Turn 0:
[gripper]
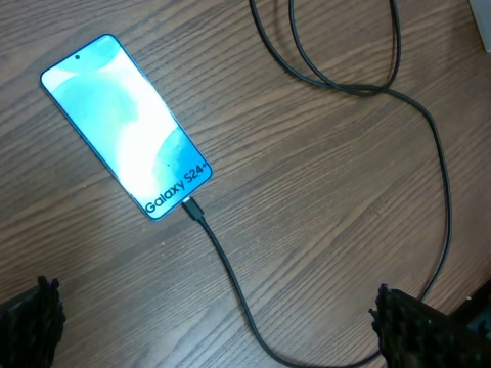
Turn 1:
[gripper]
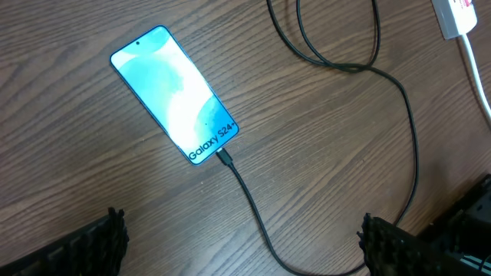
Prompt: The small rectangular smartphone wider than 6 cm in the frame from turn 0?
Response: Yes.

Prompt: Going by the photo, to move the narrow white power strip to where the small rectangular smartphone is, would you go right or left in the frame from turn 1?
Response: Left.

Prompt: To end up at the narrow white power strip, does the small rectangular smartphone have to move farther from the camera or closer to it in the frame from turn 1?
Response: Farther.

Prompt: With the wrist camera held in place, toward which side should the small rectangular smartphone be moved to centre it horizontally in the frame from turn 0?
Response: Right.

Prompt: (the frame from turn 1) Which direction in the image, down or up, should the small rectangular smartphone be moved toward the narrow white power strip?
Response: Up.

